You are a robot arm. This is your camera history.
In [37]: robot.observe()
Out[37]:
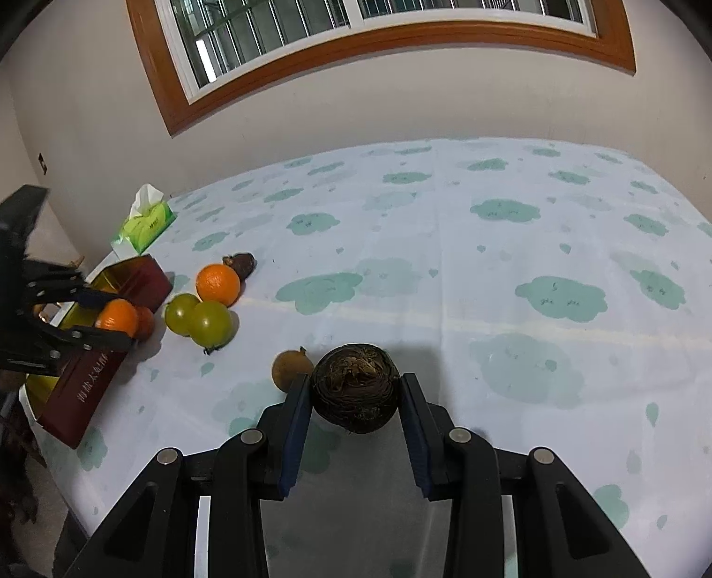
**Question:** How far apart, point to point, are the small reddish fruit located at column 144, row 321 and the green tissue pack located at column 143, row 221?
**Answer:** about 14.3 inches

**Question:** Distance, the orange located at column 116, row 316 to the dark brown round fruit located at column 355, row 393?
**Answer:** about 8.0 inches

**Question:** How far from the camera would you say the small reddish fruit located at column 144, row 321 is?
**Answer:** about 9.0 inches

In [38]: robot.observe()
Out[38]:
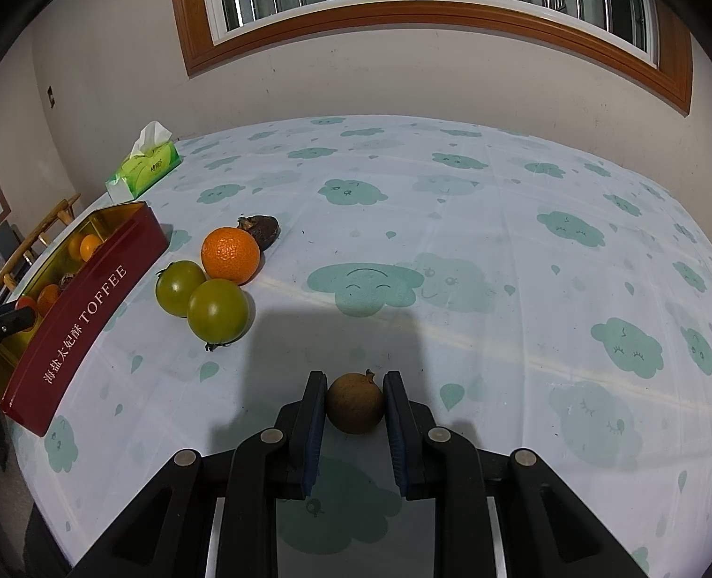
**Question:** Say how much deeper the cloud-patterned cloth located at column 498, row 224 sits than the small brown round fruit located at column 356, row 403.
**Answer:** about 4.2 inches

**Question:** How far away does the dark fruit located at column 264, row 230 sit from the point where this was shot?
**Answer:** about 7.9 inches

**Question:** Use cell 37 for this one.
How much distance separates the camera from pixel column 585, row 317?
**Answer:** about 5.6 inches

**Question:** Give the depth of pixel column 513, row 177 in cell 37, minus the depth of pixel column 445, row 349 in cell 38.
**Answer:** 6.6 inches

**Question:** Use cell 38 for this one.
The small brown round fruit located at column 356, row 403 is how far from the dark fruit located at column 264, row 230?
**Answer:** about 5.8 inches

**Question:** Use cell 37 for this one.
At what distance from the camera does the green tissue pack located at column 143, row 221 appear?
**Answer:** about 18.1 inches

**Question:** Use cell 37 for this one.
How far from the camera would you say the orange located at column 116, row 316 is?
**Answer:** about 6.8 inches

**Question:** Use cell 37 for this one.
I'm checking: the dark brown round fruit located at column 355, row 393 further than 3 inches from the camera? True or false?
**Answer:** true

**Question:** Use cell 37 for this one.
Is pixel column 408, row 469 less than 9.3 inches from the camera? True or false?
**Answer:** true

